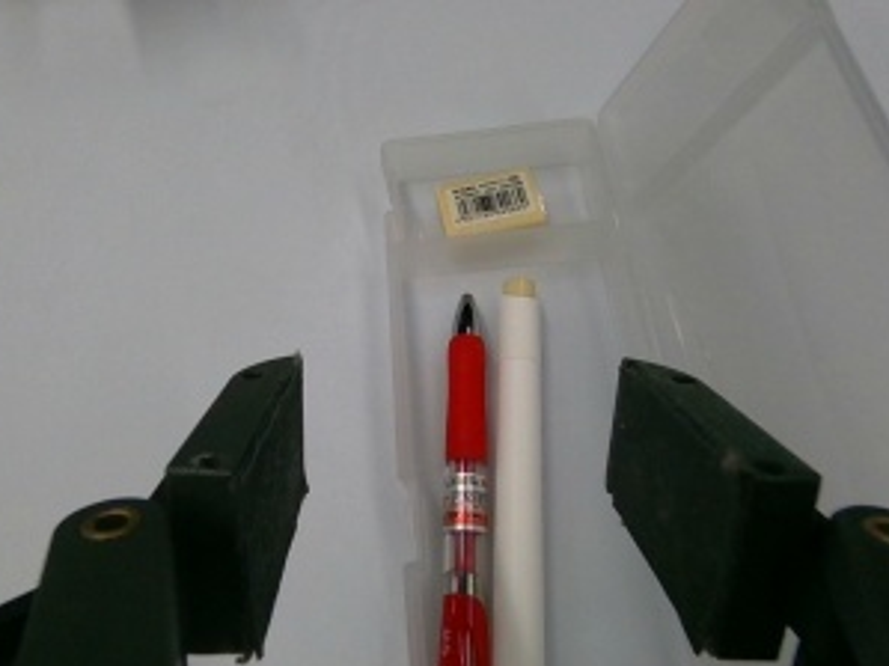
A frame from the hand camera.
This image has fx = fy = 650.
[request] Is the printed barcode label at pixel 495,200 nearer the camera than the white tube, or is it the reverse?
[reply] The white tube is the nearer one.
